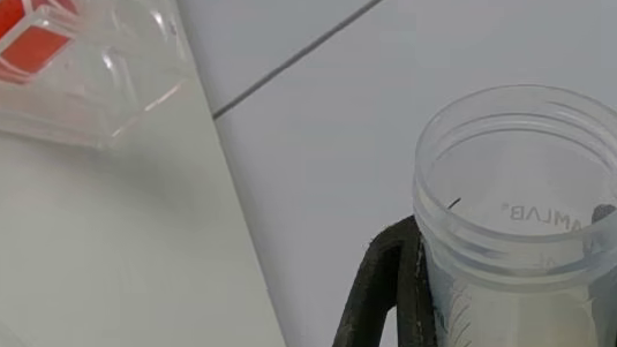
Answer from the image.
The red tube at (x=21, y=25) is at a depth of 33 cm.
From the lens, the open test tube at (x=529, y=308) is about 10 cm away.
The 3D distance between the red tube at (x=21, y=25) and the table at (x=60, y=226) comes to 9 cm.
